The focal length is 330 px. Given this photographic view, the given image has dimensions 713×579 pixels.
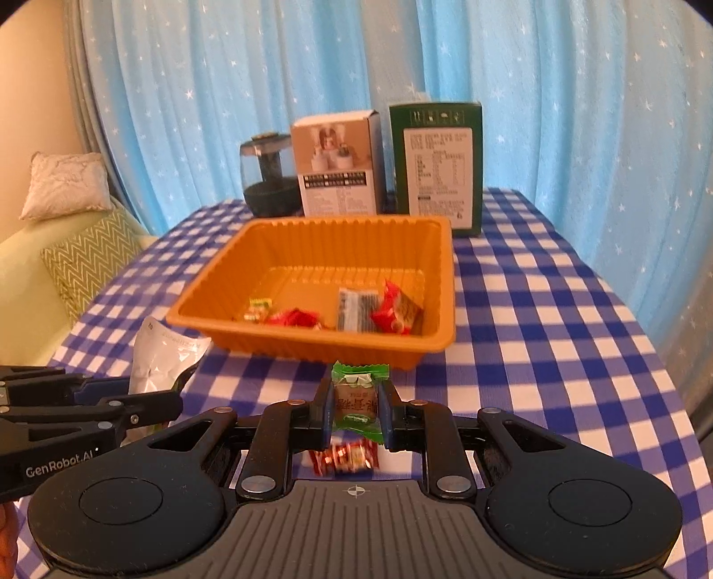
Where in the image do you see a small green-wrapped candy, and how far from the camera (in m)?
[359,397], 0.129 m

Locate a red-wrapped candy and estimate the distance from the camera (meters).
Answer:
[346, 459], 0.224 meters

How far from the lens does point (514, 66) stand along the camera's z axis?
0.493 m

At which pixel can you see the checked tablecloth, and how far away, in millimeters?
(535, 312), 339 millimeters

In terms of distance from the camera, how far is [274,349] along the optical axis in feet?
1.038

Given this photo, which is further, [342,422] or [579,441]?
[579,441]

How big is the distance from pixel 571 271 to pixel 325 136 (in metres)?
0.426

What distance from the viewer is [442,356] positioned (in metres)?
0.310

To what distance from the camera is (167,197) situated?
117.7 cm

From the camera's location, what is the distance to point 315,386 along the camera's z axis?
0.983ft

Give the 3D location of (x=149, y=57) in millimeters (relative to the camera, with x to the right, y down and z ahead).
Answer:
(-765, -932, 791)

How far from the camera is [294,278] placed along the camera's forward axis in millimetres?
439

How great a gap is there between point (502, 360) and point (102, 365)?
0.476 metres

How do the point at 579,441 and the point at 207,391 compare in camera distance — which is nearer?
the point at 579,441

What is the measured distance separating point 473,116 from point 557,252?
22.8cm

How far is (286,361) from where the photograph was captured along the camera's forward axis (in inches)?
12.88

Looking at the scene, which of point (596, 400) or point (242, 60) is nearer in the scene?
point (596, 400)

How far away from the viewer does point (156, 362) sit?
18.0cm

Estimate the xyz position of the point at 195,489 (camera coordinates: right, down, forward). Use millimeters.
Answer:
(-31, 34, 52)

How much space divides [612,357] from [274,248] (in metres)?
0.441
